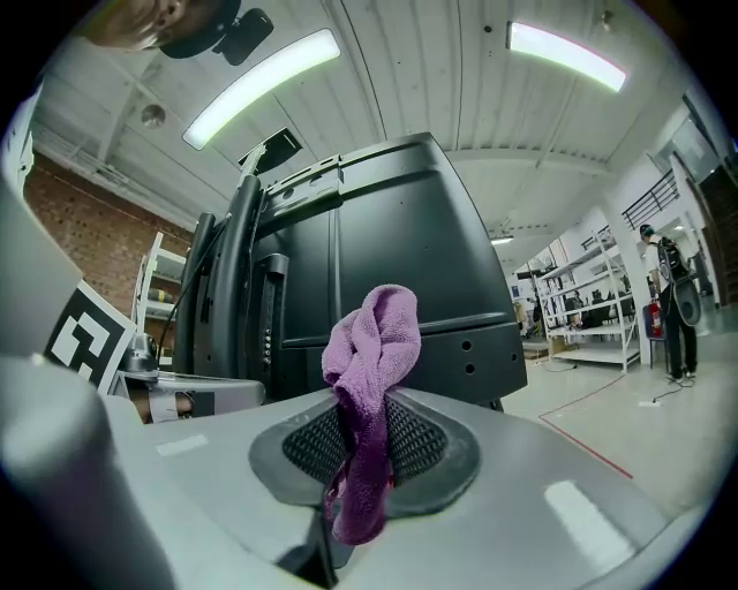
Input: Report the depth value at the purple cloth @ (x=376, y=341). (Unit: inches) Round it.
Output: 4 inches.
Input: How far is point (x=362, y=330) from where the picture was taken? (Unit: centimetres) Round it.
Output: 11 centimetres.
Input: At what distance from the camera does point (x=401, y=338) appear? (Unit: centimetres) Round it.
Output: 11 centimetres.
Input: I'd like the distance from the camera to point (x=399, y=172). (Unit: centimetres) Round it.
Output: 35 centimetres.
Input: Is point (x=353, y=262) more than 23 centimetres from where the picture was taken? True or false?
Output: True.
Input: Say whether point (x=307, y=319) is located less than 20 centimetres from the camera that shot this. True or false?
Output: False.
